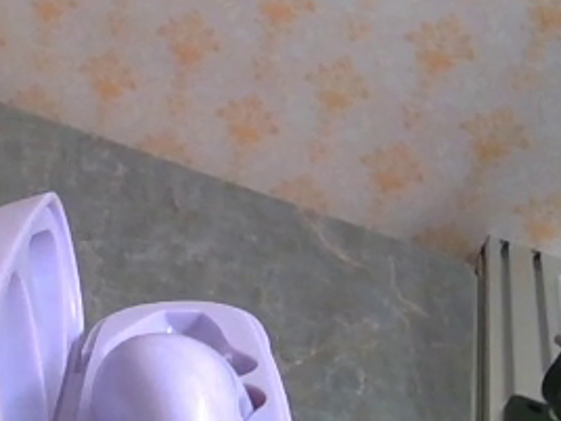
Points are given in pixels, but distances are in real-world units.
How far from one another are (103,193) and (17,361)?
0.628 metres

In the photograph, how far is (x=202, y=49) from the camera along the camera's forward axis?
751 millimetres

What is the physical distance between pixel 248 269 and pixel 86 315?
0.479 ft

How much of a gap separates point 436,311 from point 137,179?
0.895ft

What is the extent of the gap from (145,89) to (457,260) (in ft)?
1.073

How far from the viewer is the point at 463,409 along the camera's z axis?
0.586 meters

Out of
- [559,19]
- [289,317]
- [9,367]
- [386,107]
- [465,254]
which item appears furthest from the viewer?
[465,254]

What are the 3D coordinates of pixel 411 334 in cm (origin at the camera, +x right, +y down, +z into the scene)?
(9.7, 9.4, 64.0)

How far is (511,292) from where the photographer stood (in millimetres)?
722

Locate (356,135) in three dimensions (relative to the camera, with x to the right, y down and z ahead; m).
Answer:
(0.068, -0.068, 0.764)

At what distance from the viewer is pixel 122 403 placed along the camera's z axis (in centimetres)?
6.4

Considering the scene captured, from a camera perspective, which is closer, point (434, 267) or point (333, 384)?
point (333, 384)

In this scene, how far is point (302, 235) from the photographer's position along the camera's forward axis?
70.9cm

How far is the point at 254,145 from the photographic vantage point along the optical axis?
790 mm

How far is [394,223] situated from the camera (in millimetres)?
801

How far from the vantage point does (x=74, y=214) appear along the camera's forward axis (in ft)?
2.130

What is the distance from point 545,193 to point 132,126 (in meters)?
0.386

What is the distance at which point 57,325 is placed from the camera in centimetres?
7.8

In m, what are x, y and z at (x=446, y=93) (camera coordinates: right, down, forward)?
(0.141, -0.101, 0.730)

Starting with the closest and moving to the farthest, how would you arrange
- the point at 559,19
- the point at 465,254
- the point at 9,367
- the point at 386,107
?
the point at 9,367
the point at 559,19
the point at 386,107
the point at 465,254

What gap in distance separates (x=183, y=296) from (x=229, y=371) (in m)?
0.539

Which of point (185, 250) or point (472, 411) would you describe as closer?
point (472, 411)

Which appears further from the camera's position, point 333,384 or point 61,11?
point 61,11
